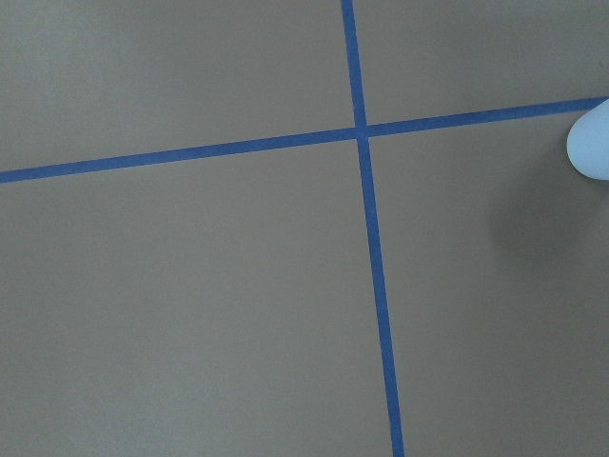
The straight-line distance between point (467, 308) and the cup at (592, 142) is sixteen centimetres.
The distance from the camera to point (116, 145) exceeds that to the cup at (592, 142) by seven centimetres.
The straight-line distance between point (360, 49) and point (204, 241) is twenty-two centimetres.
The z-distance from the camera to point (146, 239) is thirty-nine centimetres.
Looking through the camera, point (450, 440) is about thirty-eight centimetres away.
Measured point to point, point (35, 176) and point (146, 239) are twelve centimetres apart.
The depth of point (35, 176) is forty centimetres.
